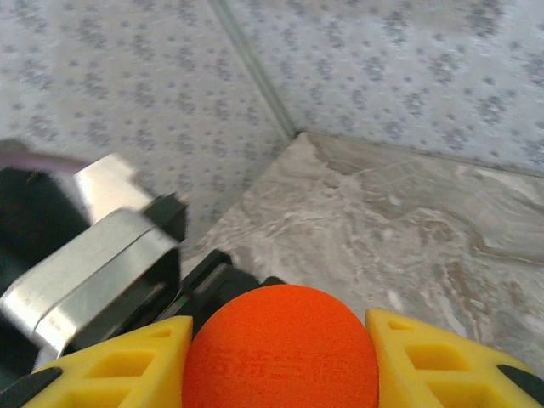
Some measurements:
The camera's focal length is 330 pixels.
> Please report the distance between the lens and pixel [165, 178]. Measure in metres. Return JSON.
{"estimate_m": 0.730}
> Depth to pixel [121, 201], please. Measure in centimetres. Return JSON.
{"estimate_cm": 11.5}
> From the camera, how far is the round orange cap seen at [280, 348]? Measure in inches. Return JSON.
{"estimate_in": 3.1}
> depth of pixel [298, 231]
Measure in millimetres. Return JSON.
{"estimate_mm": 620}
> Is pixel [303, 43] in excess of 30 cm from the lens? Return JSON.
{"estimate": true}
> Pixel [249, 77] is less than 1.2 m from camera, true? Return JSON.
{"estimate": true}
